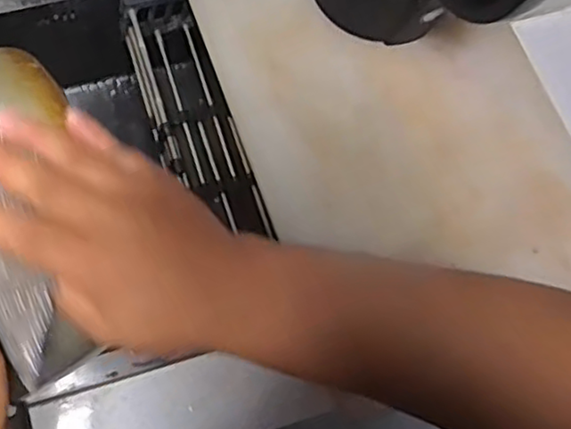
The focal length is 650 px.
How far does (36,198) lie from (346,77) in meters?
0.433

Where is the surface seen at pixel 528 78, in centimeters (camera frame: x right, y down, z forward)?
(23.2, -14.1, 71.9)

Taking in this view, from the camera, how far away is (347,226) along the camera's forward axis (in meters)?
0.636

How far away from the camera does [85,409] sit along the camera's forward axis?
0.546 m

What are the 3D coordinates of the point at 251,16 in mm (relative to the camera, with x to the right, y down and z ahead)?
(-37, -205, 666)

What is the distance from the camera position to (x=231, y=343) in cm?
32.5

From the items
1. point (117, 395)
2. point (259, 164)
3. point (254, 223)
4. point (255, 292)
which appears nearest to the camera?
point (255, 292)

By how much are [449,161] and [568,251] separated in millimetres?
127

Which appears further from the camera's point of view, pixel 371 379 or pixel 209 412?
pixel 209 412

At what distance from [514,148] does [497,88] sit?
0.201ft

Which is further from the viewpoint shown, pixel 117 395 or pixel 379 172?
pixel 379 172

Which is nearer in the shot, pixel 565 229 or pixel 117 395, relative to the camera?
pixel 117 395

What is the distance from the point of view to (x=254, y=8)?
669 millimetres

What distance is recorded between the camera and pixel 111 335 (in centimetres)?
30.0

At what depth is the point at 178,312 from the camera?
0.308 m

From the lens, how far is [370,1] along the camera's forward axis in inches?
26.55

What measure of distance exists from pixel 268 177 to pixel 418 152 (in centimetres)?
14.7

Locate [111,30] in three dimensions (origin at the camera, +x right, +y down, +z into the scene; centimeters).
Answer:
(-19.2, -20.4, 68.7)

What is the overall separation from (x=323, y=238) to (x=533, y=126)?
24.2cm

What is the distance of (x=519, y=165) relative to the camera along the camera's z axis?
27.42 inches

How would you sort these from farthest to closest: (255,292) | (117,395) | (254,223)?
1. (254,223)
2. (117,395)
3. (255,292)

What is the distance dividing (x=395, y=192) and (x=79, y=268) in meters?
0.421

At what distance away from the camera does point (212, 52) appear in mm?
651
